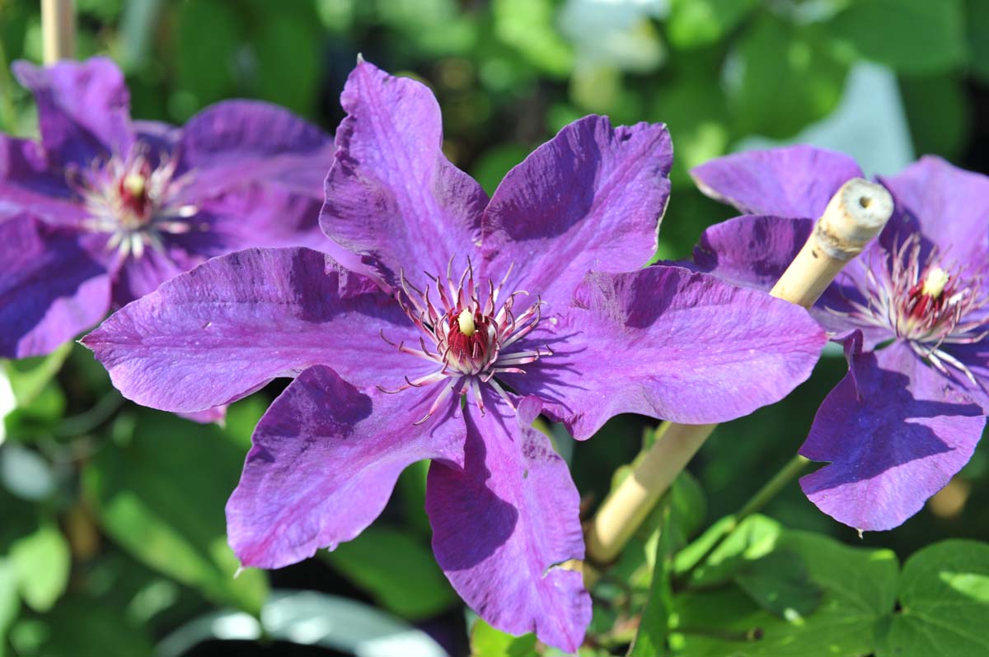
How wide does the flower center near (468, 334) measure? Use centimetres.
2.9
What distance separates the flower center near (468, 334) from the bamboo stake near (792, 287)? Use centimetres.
5.8
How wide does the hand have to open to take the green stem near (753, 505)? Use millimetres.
3
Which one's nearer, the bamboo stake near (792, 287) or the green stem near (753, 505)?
bamboo stake
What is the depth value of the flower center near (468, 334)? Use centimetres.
26.0
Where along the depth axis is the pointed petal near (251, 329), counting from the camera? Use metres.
0.253
